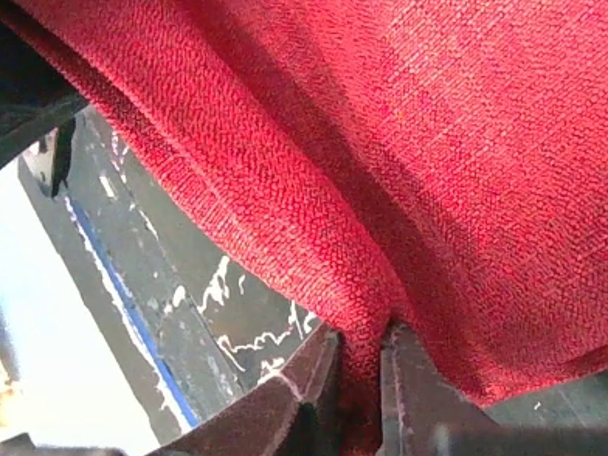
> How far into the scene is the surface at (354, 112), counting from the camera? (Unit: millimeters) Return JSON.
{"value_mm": 164}
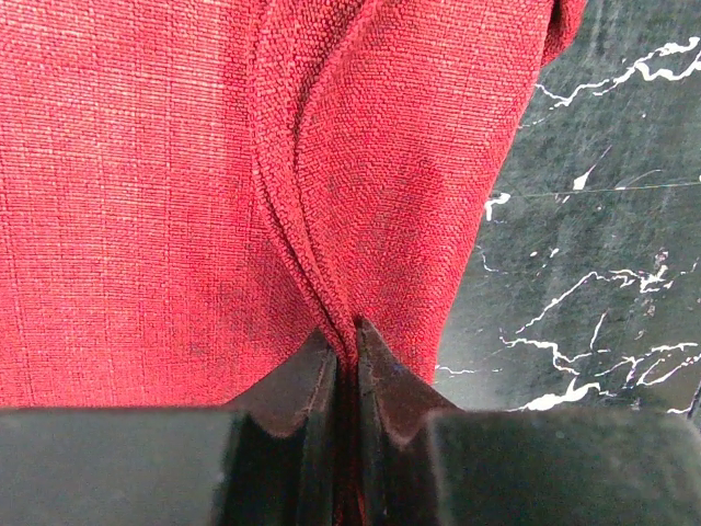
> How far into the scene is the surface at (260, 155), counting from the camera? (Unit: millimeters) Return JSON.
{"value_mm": 111}
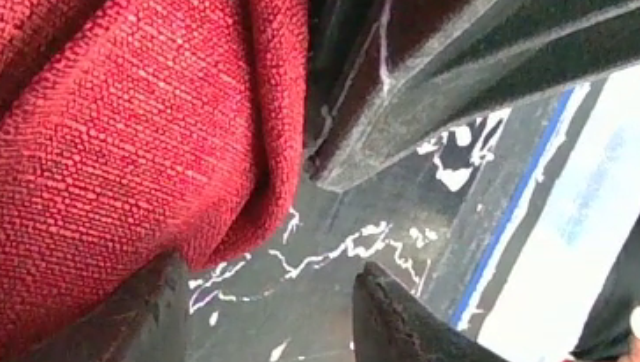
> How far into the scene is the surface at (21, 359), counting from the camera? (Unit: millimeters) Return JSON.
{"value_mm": 90}
